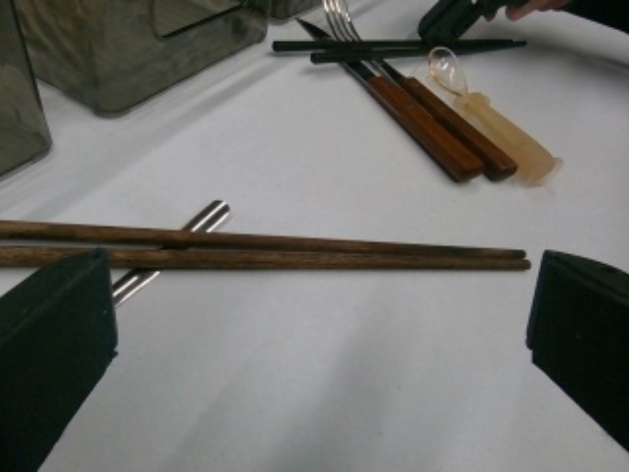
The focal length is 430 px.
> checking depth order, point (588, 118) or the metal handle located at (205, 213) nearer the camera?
The metal handle located at (205, 213).
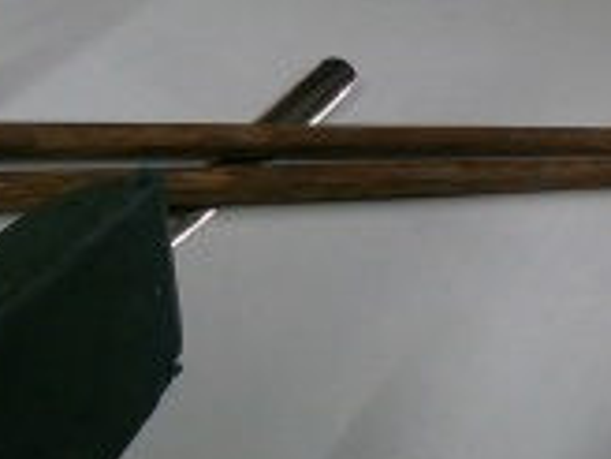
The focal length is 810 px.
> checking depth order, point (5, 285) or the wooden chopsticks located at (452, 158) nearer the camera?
Point (5, 285).
